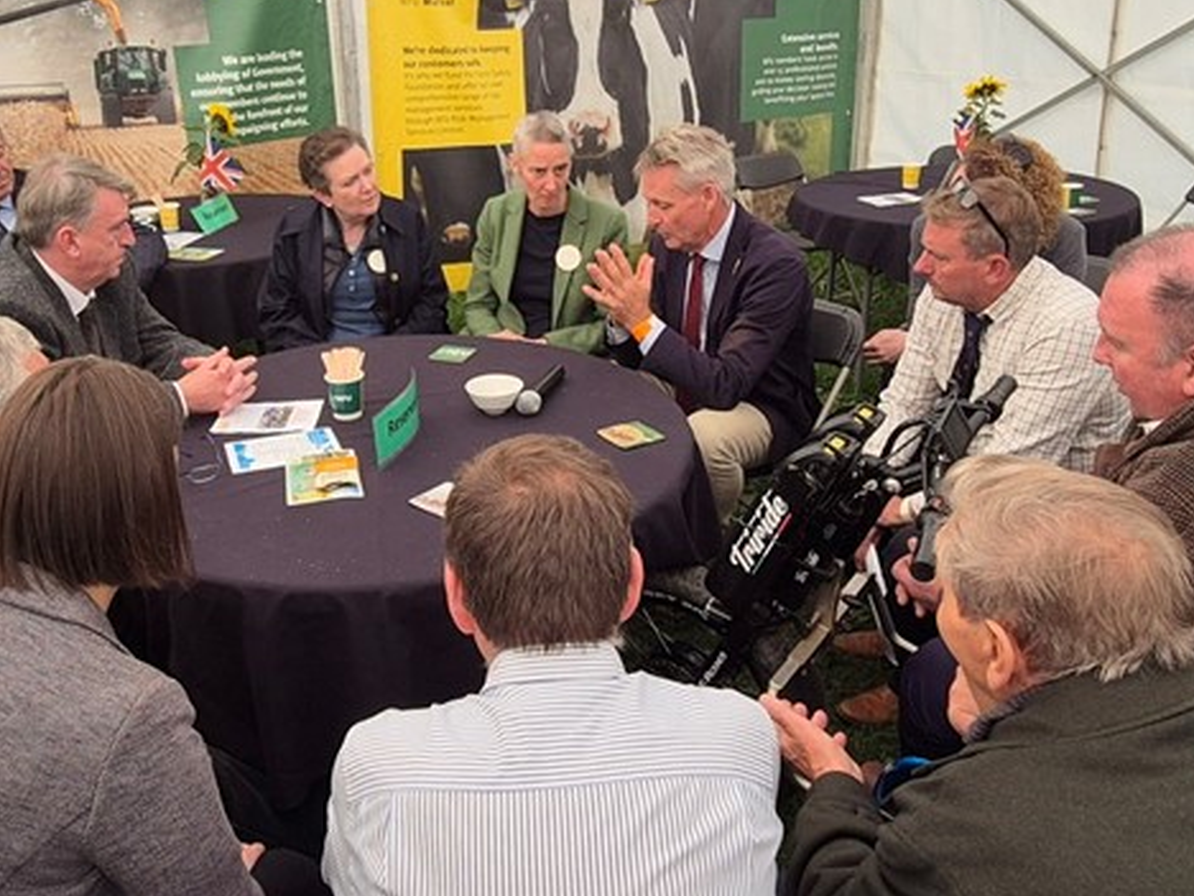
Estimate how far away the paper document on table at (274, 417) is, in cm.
299.8
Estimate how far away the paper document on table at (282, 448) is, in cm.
277.5
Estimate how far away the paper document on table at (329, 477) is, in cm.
258.0
